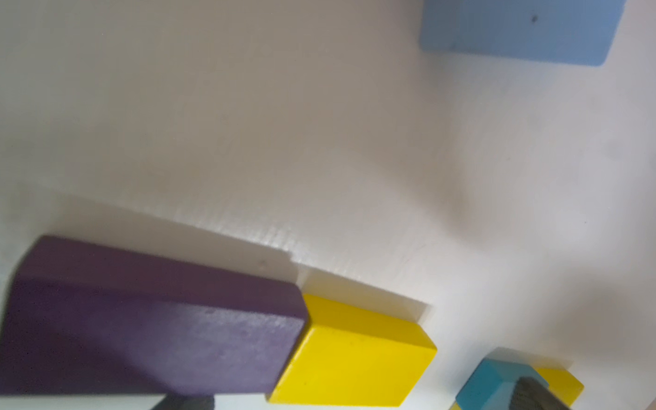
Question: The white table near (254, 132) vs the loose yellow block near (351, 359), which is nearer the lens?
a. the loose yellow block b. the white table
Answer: b

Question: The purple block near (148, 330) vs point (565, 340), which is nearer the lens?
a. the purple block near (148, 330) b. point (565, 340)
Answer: a

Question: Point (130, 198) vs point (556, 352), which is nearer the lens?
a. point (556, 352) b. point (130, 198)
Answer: b

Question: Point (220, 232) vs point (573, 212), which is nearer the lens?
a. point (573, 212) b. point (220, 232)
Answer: b

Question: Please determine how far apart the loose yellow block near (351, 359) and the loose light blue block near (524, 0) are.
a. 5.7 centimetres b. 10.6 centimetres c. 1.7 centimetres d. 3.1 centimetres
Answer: b

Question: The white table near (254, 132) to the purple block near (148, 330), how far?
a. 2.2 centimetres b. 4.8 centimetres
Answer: b

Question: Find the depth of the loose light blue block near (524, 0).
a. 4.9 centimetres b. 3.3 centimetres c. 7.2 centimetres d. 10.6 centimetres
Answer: c

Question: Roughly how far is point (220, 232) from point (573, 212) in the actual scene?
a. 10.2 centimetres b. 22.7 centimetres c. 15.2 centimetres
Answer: c

